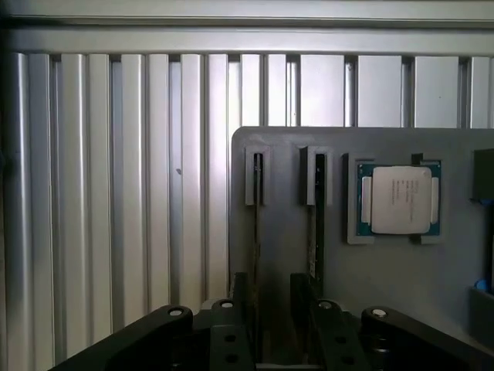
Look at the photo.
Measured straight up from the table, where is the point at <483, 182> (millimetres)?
18 mm.
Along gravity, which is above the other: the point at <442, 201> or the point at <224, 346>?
The point at <224, 346>.
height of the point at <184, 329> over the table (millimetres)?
113 mm.
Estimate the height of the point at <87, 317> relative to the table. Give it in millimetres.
0 mm.
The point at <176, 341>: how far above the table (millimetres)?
116 mm.
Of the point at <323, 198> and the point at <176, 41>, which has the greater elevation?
The point at <323, 198>.
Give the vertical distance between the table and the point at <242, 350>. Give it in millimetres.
131 mm.
